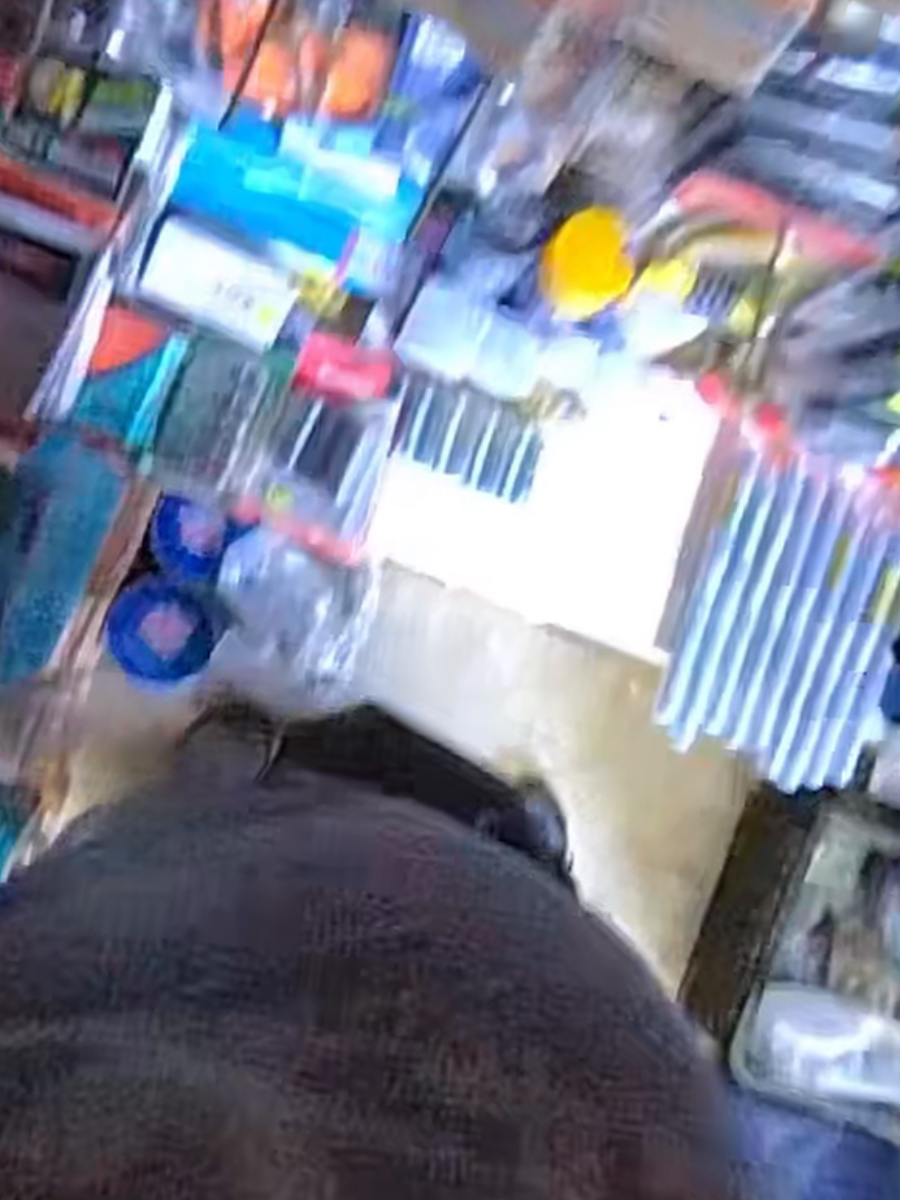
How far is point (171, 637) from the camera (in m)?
1.251
